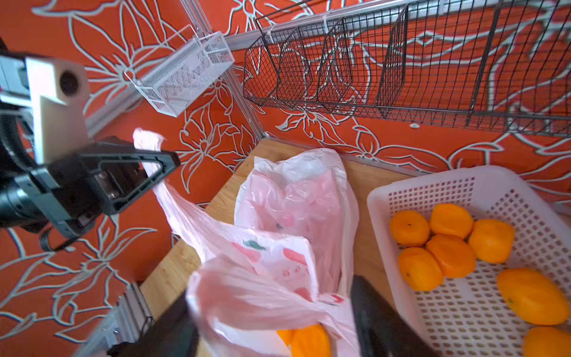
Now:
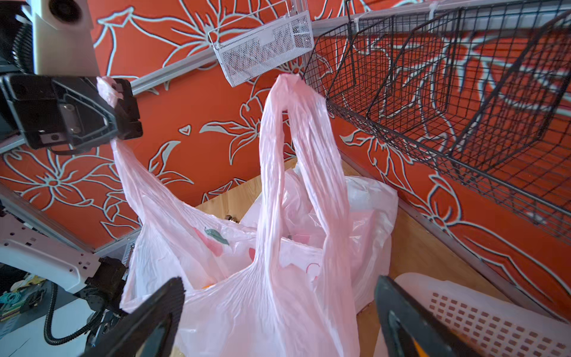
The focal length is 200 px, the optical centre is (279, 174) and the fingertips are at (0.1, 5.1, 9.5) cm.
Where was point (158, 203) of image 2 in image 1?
[199, 230]
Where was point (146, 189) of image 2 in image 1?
[188, 219]
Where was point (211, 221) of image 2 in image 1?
[247, 233]
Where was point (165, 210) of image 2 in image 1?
[206, 236]
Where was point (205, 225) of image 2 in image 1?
[243, 237]
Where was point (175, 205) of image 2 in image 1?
[214, 227]
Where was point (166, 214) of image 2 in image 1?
[208, 238]
